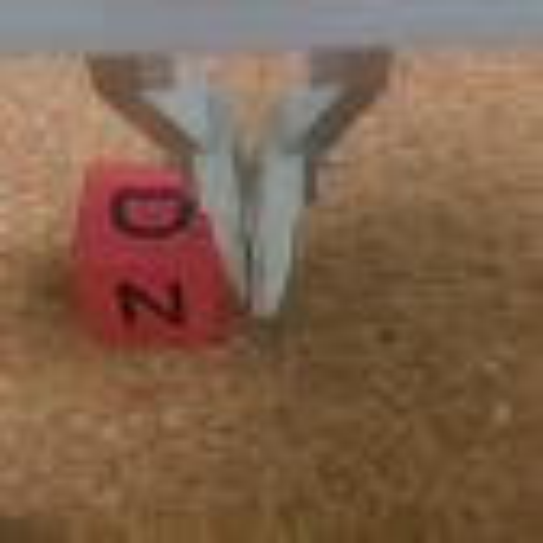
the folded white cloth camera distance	Not in the image
pixel (197, 442) depth	173 mm
lens-to-pixel (3, 371) distance	181 mm
distance between the pink block at (145, 255) and pixel (261, 416)	52 mm
